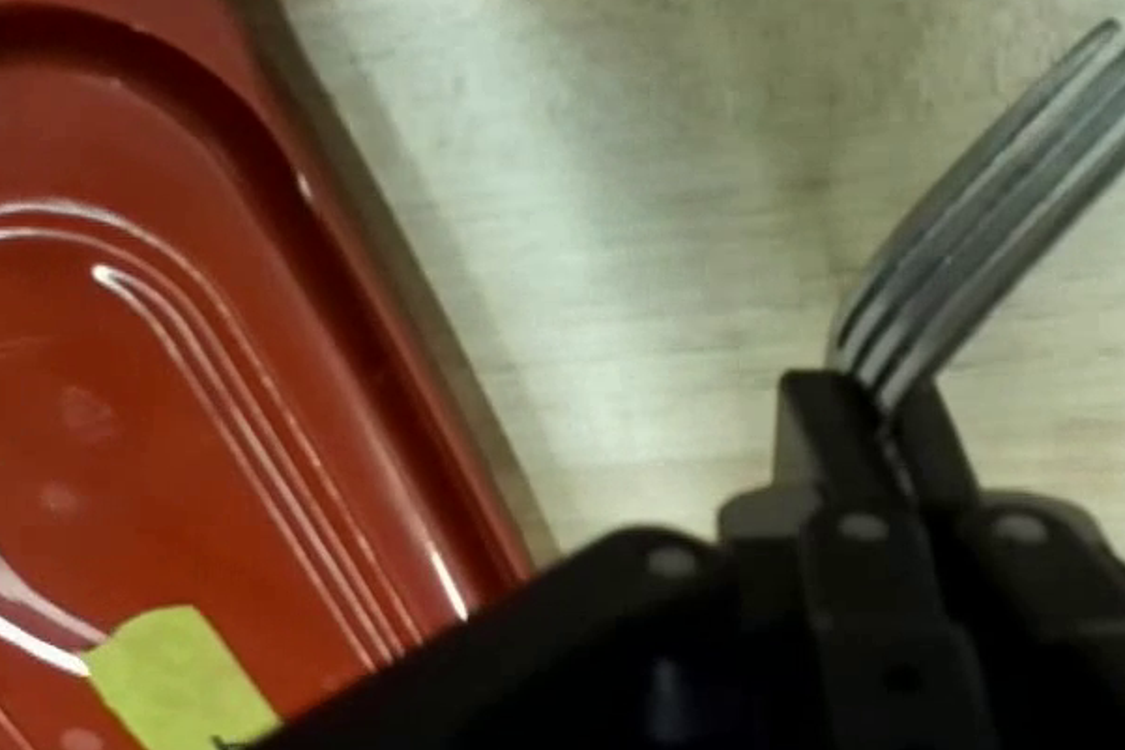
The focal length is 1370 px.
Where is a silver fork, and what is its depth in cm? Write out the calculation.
Position in the image: (1064, 141)
Opposite edges: (947, 170), (1041, 257)
Size in the image = sqrt((1041 - 947)^2 + (257 - 170)^2) = 128 px
Real size ≈ 1.5 cm
Depth = focal length * real size / size in the image = 1370 * 1.5 / 128 = 16.1 cm
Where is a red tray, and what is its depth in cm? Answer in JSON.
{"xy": [66, 412], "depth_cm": 19.0}
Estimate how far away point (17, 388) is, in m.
0.188
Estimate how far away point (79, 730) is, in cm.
22.6
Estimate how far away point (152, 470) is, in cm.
19.7
